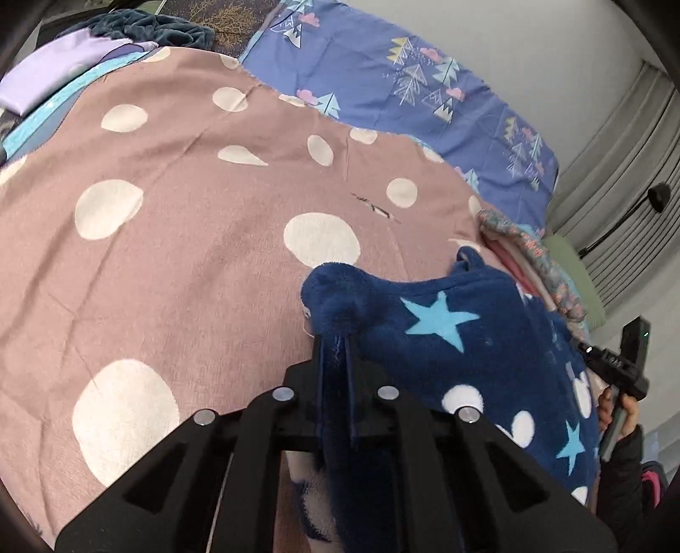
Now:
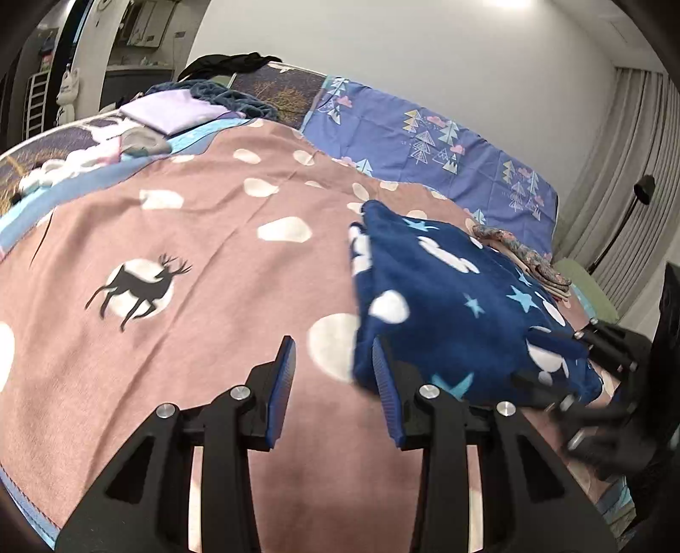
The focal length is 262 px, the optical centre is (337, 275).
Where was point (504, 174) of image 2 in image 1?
[506, 131]
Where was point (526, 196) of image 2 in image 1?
[527, 161]
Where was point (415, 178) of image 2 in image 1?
[398, 124]
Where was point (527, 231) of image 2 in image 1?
[522, 202]
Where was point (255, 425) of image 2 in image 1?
on the gripper
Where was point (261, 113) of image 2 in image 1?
[190, 39]
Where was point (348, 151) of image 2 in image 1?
[308, 82]
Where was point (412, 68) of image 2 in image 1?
out of view
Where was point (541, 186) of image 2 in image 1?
[544, 152]
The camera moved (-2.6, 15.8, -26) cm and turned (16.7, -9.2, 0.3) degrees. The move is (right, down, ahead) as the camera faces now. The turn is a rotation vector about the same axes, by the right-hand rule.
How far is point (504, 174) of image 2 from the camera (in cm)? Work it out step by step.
Match in image 1: (506, 131)
Lens distortion: too large to triangulate
Depth by eye ~ 109.2 cm
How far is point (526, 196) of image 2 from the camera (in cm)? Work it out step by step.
Match in image 1: (527, 161)
Lens distortion: too large to triangulate
Depth by eye ~ 110.1 cm
